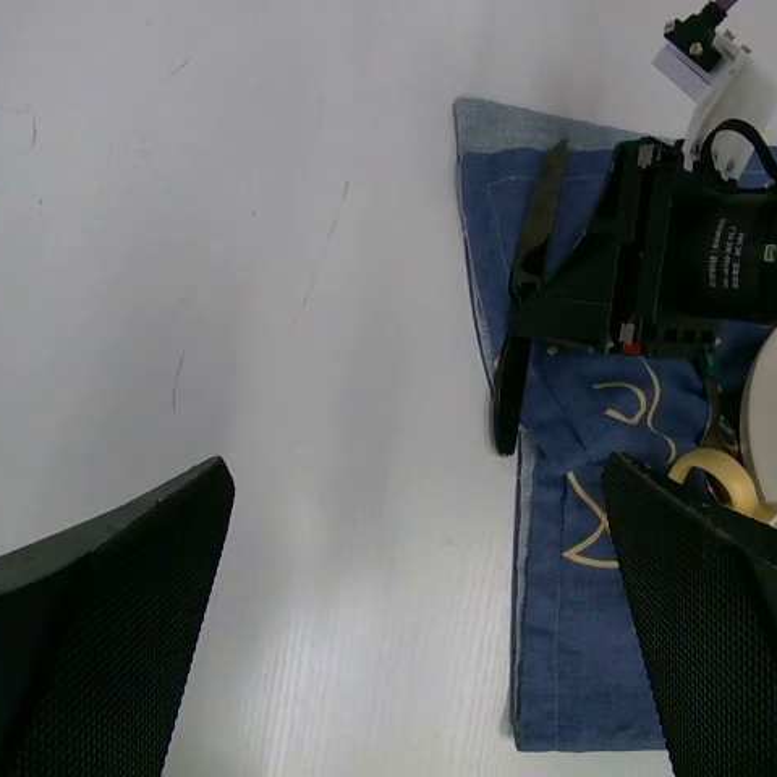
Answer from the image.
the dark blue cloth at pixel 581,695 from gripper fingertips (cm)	25.2
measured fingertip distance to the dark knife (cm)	26.4
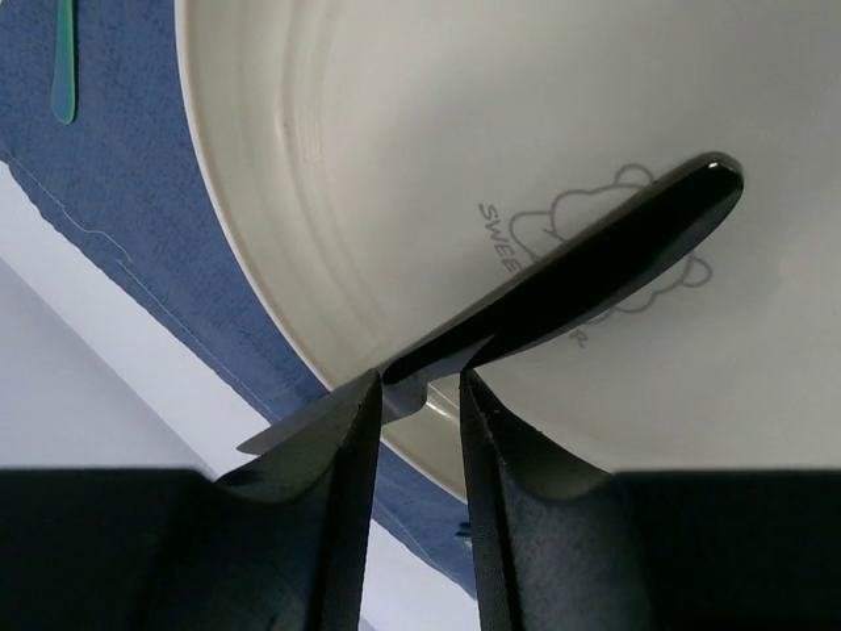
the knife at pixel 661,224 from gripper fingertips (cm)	8.0
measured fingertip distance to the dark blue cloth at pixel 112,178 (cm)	16.5
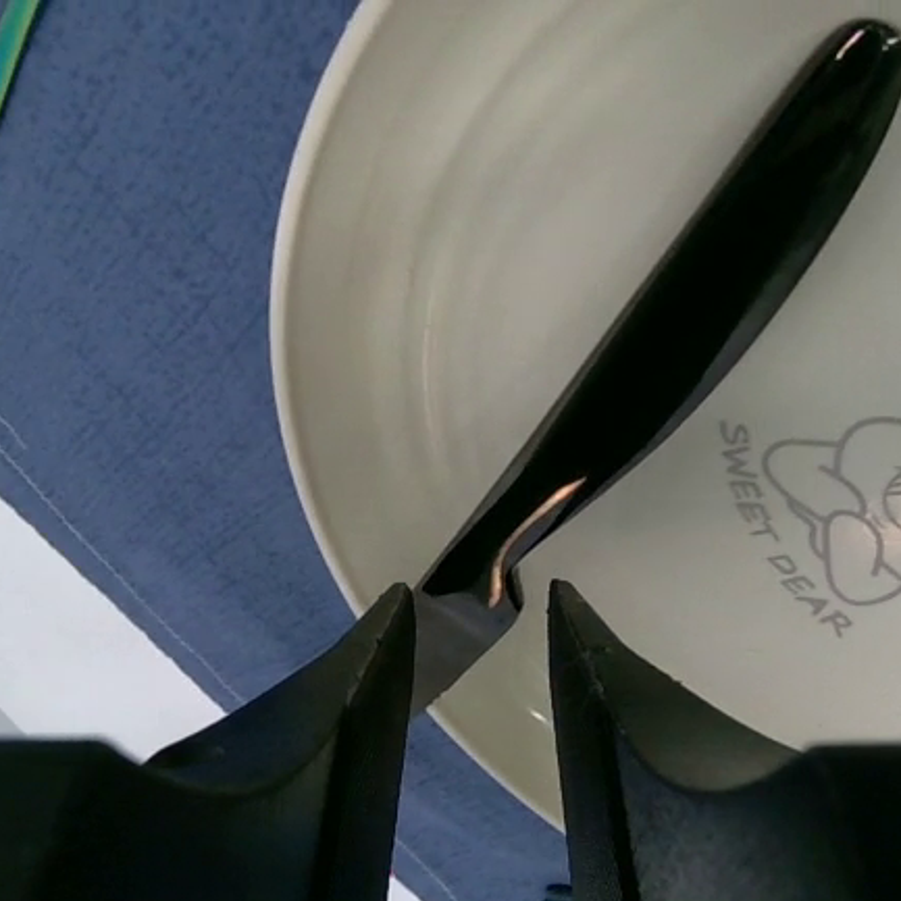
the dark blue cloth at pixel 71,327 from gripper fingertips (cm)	12.5
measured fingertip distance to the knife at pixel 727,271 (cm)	7.3
